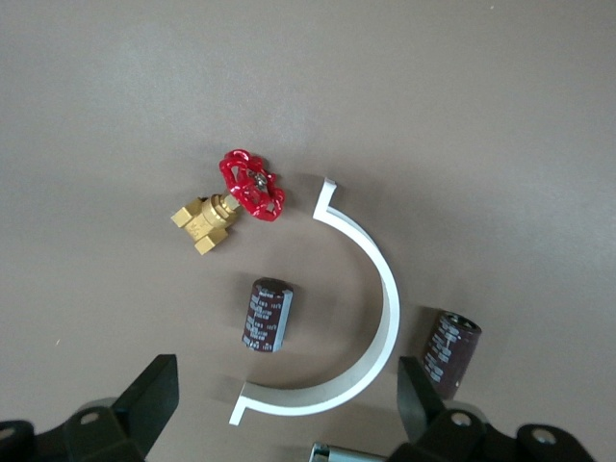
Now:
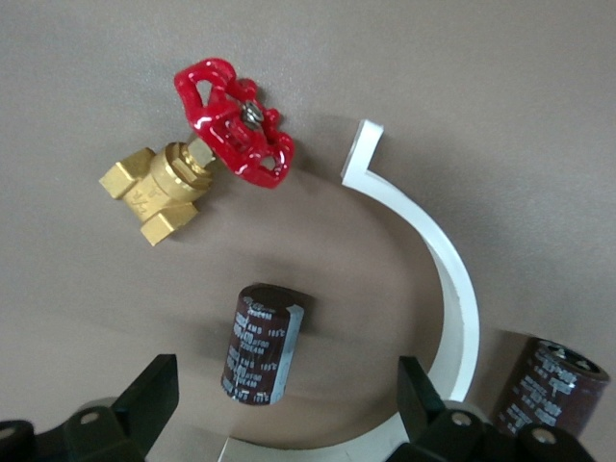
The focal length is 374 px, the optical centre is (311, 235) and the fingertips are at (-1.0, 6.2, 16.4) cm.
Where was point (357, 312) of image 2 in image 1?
[328, 293]
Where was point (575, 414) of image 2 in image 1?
[460, 354]
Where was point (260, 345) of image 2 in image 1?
[266, 313]
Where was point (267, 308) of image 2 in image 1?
[270, 291]
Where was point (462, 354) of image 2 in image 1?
[389, 324]
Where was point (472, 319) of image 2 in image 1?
[394, 302]
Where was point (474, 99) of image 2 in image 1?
[394, 162]
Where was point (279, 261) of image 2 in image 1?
[277, 263]
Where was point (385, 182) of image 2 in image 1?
[340, 215]
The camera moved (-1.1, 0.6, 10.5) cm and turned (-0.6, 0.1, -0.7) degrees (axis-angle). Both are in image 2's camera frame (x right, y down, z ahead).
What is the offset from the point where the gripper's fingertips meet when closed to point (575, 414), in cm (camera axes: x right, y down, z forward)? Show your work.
Same point in image 1: (460, 354)
Lens distortion: small
Corrected for the turn = (460, 354) rotated by (0.6, -0.1, 0.7) degrees = (457, 351)
Parallax in x = 457 - 575 = -118 px
Pixels from centre = 457 - 311 = 146 px
Depth = (focal length * move right - pixels from centre * move ahead) / parallax = (374 * (-1.1) - 146 * 10.5) / (-118) = (-411.4 - 1533) / (-118) = -1944.4 / (-118) = 16.5 cm
Right of the camera = (x - centre x) * depth / focal length = (575 - 311) * 16.5 / 374 = 11.6 cm
Down from the camera = (y - centre y) * depth / focal length = (414 - 235) * 16.5 / 374 = 7.9 cm
From the fingertips = (right, down, depth) - fingertips = (11.6, 7.9, 16.5) - (-1.0, 6.2, 16.4) = (12.6, 1.7, 0.1) cm
Between the fingers? no
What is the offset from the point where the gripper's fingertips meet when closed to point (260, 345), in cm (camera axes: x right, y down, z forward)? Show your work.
Same point in image 1: (266, 313)
Lens distortion: small
Corrected for the turn = (266, 313) rotated by (0.6, -0.1, 0.7) degrees = (265, 308)
Parallax in y = 308 - 345 = -37 px
Pixels from centre = 308 - 235 = 73 px
Depth = (focal length * move down - pixels from centre * move ahead) / parallax = (374 * 0.6 - 73 * 10.5) / (-37) = (224.4 - 766.5) / (-37) = -542.1 / (-37) = 14.7 cm
Right of the camera = (x - centre x) * depth / focal length = (260 - 311) * 14.7 / 374 = -2.0 cm
Down from the camera = (y - centre y) * depth / focal length = (345 - 235) * 14.7 / 374 = 4.3 cm
From the fingertips = (right, down, depth) - fingertips = (-2.0, 4.3, 14.7) - (-1.0, 6.2, 16.4) = (-1.0, -1.9, -1.7) cm
Between the fingers? no
